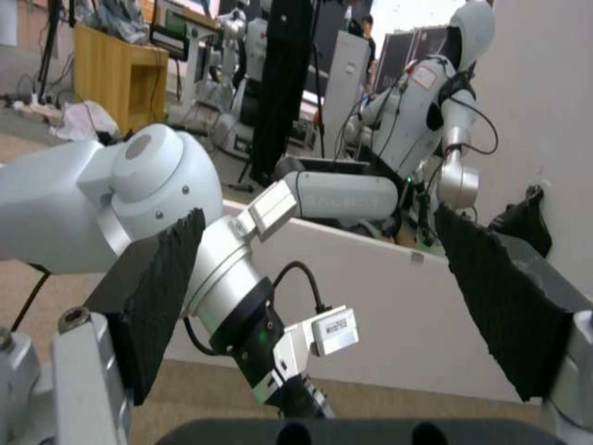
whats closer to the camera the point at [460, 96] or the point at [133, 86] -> The point at [460, 96] is nearer.
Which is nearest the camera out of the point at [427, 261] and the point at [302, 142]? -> The closer one is the point at [427, 261].
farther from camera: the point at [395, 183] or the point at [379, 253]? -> The point at [395, 183] sits farther back.
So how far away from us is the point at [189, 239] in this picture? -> Approximately 11.4 centimetres.
